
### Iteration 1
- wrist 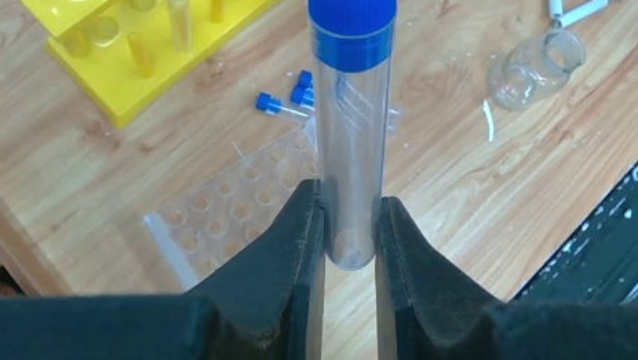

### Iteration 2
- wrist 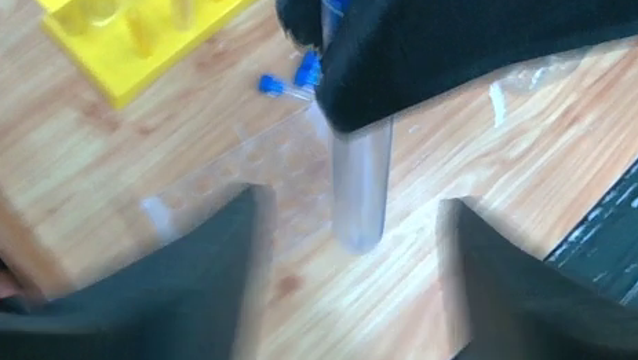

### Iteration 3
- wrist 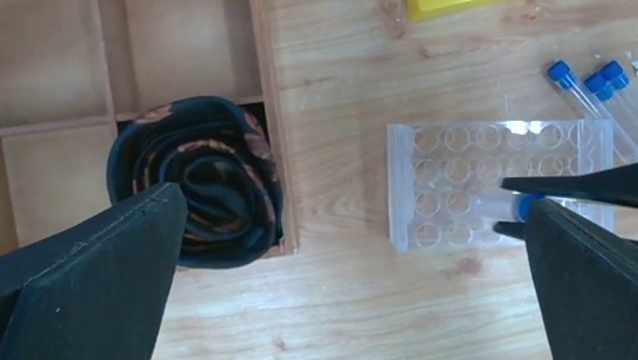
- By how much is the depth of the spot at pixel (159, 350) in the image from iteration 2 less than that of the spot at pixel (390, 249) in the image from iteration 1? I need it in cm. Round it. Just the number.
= 2
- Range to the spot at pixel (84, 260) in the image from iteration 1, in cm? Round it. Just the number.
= 40
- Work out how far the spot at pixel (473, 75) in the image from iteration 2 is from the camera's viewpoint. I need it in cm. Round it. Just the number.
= 8
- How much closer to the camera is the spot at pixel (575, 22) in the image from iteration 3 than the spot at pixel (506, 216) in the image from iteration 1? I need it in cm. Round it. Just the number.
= 8
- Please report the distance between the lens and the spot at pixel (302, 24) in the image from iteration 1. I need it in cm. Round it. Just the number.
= 45
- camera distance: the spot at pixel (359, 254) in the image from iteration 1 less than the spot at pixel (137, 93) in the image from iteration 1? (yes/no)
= Yes
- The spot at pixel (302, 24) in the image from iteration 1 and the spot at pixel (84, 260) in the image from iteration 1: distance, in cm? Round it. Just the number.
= 23
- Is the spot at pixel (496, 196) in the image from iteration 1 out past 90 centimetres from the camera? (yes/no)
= No
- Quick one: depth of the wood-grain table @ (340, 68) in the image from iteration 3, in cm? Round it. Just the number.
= 37
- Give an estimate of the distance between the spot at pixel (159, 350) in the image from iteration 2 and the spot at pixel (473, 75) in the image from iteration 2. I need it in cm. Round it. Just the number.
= 6
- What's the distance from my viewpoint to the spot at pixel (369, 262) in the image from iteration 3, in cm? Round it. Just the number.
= 39
